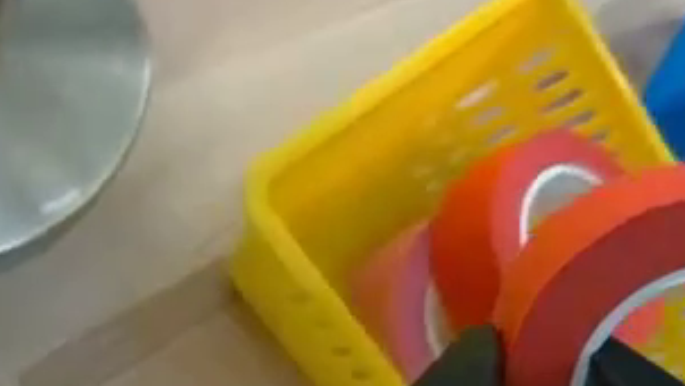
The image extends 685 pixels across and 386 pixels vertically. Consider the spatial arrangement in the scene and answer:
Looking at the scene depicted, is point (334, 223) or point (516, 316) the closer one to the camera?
point (516, 316)

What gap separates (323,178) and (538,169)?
0.176 ft

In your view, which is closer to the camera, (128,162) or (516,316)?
(516,316)

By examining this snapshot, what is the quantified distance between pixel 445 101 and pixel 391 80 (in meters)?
0.06

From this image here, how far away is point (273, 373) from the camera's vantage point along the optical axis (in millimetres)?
188

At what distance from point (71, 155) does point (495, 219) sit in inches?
3.63

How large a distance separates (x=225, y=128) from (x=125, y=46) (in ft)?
0.11

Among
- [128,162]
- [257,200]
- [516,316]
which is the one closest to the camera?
[516,316]

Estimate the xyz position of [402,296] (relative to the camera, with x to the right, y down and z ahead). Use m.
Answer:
(0.015, 0.026, 0.181)

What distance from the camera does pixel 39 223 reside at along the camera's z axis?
157mm

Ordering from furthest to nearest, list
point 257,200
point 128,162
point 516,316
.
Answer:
point 128,162
point 257,200
point 516,316

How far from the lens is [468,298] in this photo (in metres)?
0.17

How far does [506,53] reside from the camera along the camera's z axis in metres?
0.21

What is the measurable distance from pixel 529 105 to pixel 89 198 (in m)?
0.12

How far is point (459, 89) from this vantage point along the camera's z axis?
21.3 centimetres

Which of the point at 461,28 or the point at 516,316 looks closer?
the point at 516,316

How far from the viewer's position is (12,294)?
167 millimetres

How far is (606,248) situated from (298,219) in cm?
11.5

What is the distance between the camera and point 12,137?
15.9cm

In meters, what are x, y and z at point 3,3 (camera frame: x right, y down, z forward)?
(-0.055, -0.031, 0.134)

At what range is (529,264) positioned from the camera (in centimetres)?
10.0

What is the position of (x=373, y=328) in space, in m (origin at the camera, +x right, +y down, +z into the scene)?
(0.008, 0.034, 0.183)

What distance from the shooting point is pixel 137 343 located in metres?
0.17
